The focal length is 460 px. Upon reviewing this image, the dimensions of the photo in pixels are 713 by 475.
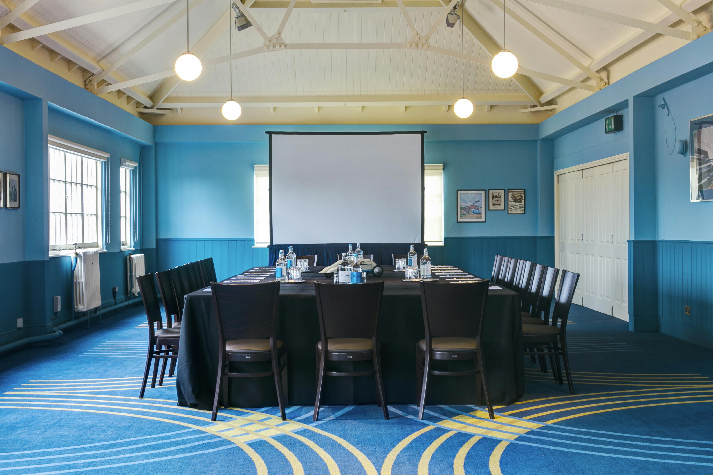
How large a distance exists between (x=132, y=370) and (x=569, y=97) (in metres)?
7.58

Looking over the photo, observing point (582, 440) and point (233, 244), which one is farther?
point (233, 244)

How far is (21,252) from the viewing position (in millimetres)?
5445

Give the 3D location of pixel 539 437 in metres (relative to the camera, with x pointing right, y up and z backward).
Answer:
(1.15, -1.25, -2.90)

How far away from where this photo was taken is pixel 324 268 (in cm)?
475

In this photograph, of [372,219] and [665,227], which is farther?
[372,219]

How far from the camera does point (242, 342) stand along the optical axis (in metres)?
3.29

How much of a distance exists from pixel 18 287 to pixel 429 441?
507cm

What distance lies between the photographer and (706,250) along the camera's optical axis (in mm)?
5059

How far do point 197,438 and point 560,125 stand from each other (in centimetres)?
727

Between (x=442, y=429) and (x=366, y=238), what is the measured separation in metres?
5.30

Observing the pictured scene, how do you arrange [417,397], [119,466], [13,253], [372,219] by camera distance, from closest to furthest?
1. [119,466]
2. [417,397]
3. [13,253]
4. [372,219]

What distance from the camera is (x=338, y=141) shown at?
8.18 meters

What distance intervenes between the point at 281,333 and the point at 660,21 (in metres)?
5.30

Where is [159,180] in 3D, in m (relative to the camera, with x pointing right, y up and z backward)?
(-3.71, 1.08, -8.73)

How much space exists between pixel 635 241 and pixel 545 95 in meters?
3.45

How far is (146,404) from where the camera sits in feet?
11.5

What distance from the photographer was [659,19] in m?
5.18

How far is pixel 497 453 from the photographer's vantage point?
270 centimetres

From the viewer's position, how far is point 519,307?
11.1 ft

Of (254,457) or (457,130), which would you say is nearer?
(254,457)

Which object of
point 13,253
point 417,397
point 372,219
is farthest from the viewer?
point 372,219

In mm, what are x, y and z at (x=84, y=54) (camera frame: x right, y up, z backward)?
(-3640, 2449, -6195)
